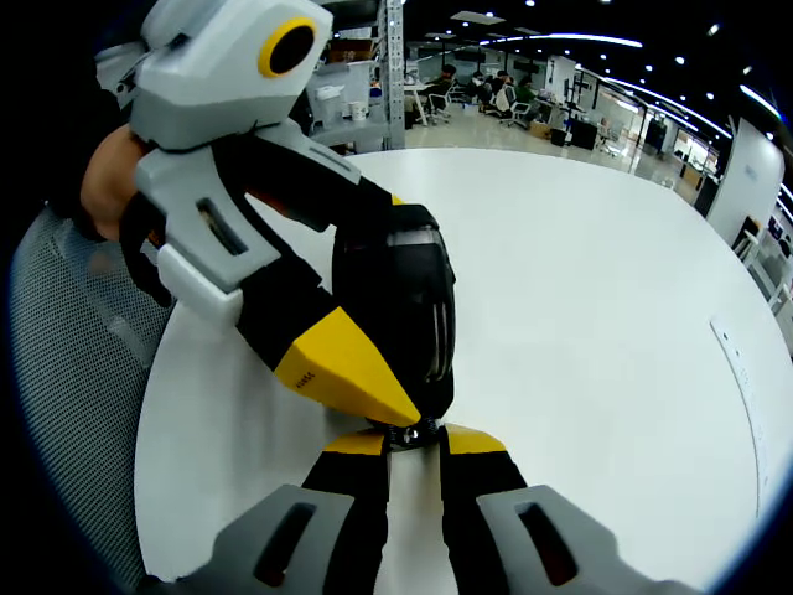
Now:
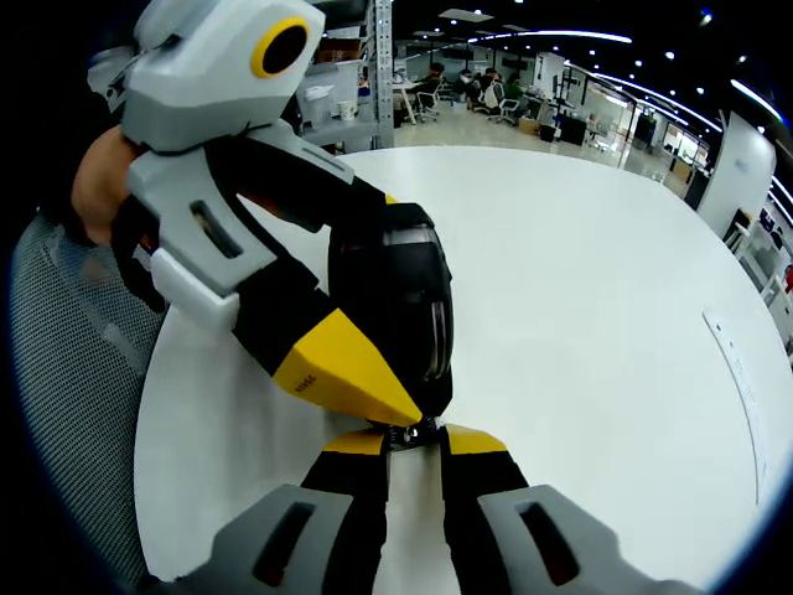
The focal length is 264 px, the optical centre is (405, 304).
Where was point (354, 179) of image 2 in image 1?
[361, 179]
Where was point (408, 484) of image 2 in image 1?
[406, 483]
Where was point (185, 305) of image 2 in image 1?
[190, 300]
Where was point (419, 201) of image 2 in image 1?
[424, 202]
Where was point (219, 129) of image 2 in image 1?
[227, 128]
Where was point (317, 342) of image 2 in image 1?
[318, 340]
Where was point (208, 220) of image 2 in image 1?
[214, 217]
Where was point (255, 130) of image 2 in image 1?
[263, 129]
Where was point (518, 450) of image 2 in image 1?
[517, 451]
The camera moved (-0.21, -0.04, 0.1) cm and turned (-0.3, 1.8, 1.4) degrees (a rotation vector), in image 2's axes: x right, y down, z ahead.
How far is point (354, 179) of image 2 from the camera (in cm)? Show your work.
Match in image 1: (361, 179)
Lens distortion: too large to triangulate
Estimated depth ≈ 13.7 cm
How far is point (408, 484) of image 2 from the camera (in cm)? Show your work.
Match in image 1: (406, 483)
Lens distortion: too large to triangulate
Estimated depth ≈ 10.5 cm
